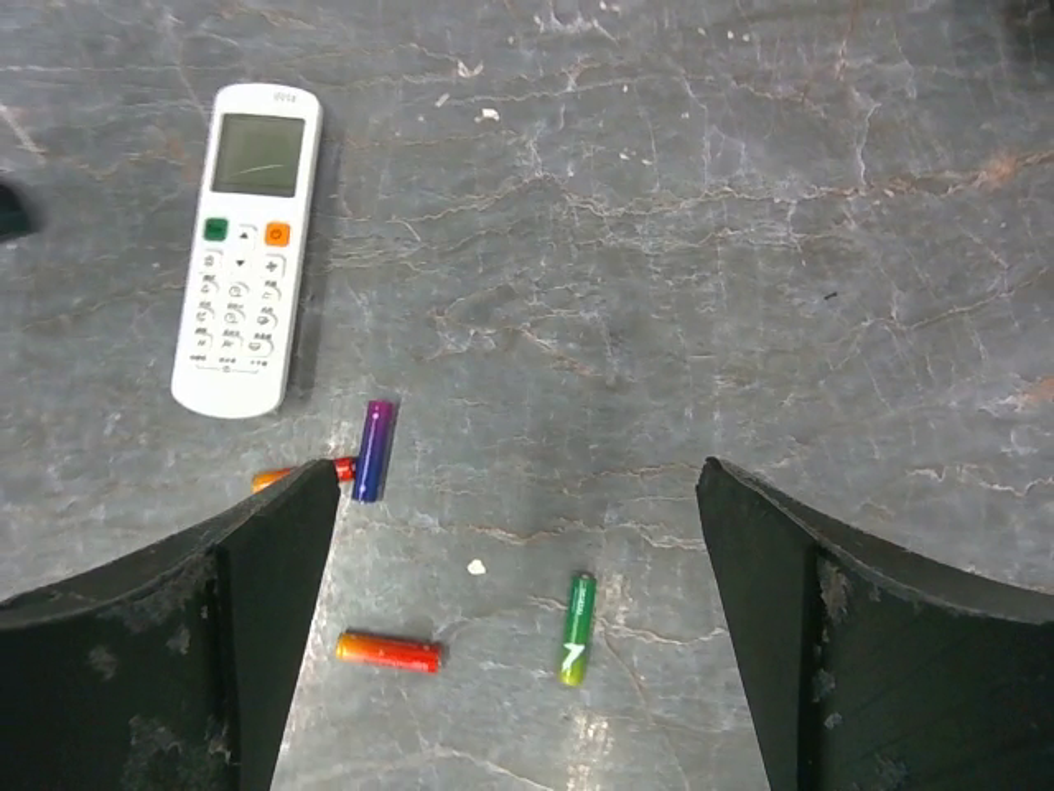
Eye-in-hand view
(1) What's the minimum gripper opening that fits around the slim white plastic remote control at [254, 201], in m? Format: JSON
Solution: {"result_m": 0.047}
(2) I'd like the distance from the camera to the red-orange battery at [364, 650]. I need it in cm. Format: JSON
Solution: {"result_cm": 26.2}
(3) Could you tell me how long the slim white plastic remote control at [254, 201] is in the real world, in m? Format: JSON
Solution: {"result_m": 0.145}
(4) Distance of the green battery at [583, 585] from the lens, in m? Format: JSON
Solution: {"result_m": 0.265}
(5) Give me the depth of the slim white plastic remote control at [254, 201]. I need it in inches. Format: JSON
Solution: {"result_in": 10.7}
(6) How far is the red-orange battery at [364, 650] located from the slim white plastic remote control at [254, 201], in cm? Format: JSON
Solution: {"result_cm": 19.2}
